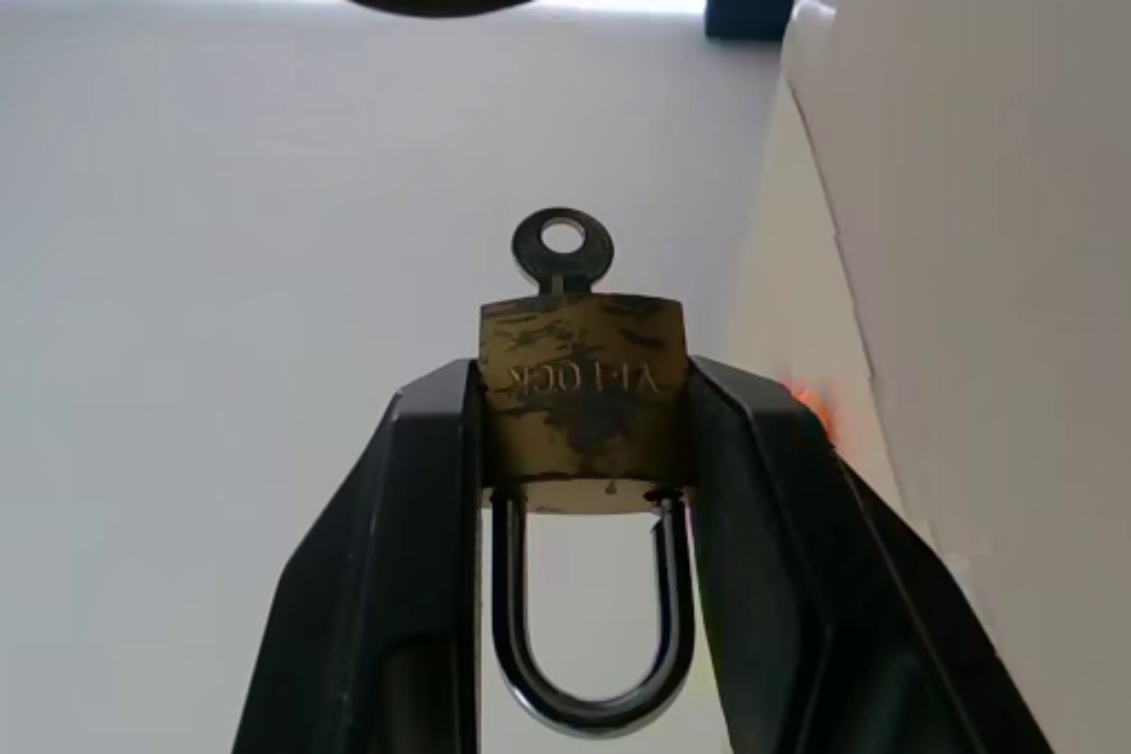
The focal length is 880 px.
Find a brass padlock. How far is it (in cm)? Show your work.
Pixel: (584, 369)
Edge pixels: (479, 363), (686, 358)
Apparent span = √((686 - 479)² + (363 - 358)²) = 207 px
Physical span ≈ 2.3 cm
Depth = focal length · physical span / apparent span = 880 · 2.3 / 207 = 9.8 cm
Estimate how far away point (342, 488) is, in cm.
7.7
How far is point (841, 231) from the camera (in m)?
0.48
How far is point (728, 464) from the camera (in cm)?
8.0
